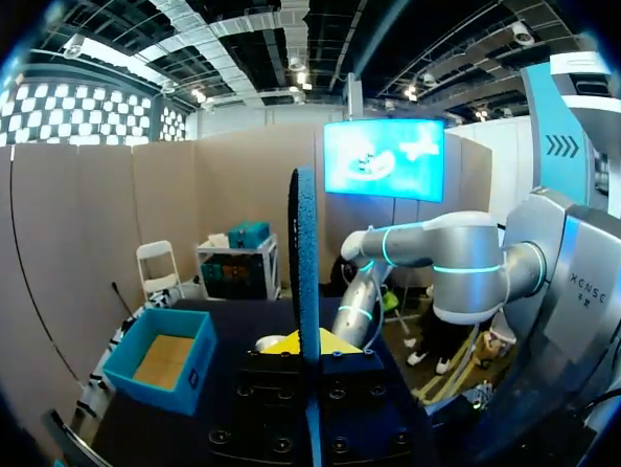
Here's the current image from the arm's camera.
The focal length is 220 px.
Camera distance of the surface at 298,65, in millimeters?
Roughly 3990mm

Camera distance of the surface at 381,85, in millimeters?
Roughly 5246mm

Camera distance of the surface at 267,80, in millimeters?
Roughly 5366mm

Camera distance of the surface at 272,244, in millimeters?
Roughly 2251mm

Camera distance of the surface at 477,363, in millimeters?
Roughly 1183mm

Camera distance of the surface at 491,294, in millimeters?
Roughly 254mm

